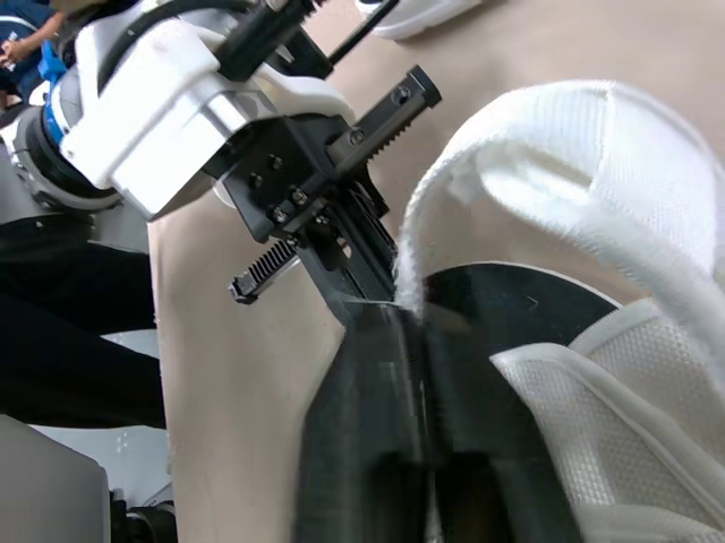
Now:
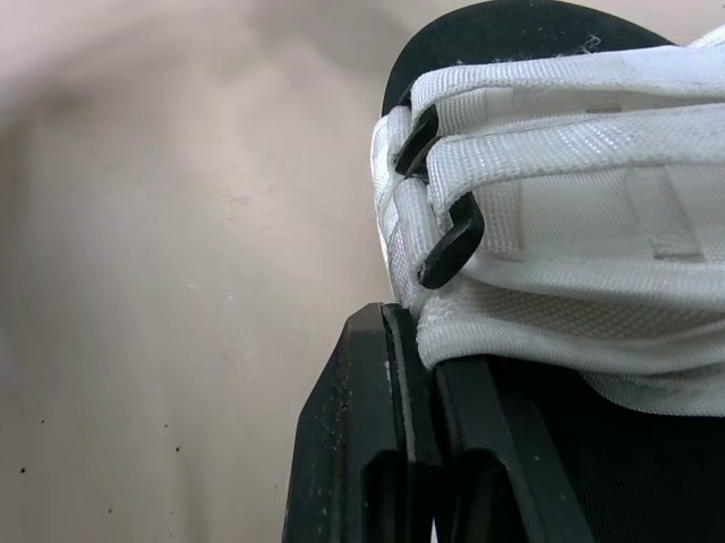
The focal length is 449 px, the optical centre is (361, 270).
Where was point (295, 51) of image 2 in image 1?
[401, 182]
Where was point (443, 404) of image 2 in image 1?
on the gripper
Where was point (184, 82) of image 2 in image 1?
hidden
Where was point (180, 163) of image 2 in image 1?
[311, 316]
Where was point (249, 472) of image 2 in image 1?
out of view
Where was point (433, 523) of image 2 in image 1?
on the gripper
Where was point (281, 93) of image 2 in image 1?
hidden
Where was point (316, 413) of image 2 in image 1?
on the gripper
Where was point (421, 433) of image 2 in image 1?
on the gripper
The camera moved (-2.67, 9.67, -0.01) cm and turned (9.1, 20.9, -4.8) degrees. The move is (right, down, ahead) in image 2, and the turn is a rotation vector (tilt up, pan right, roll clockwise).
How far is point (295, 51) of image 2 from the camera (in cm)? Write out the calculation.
Same point in image 1: (401, 182)
Lens distortion: small
Corrected for the turn = (401, 182) rotated by (-9.1, -20.9, 4.8) degrees = (239, 250)
Parallax in y = 250 − 51 = 199 px
Pixels from centre = 250 − 270 = -20 px
Depth = (focal length × move down − pixels from centre × move ahead) ÷ parallax = (449 × 9.67 − (-20) × (-0.01)) ÷ 199 = (4341.83 − 0.2) ÷ 199 = 4341.63 ÷ 199 = 21.8 cm
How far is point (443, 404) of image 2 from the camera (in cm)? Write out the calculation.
Same point in image 1: it moves with the camera, so can't triangulate
Depth by eye ≈ 6.0 cm
